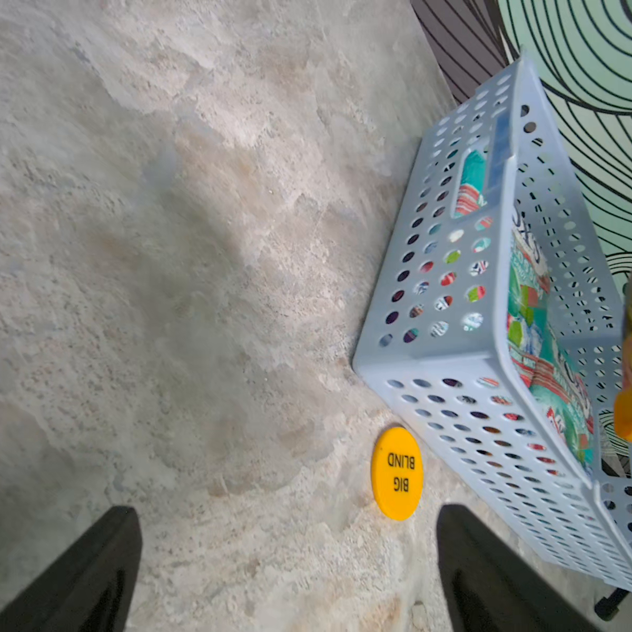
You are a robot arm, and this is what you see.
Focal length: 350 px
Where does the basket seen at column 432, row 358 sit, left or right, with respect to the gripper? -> For the basket seen at column 432, row 358, it's right.
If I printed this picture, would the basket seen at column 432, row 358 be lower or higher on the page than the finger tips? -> In the picture, the basket seen at column 432, row 358 appears higher than the finger tips.
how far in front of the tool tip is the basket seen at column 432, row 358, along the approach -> That'd be 7.2 centimetres.
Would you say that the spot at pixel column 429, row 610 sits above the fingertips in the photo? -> No.
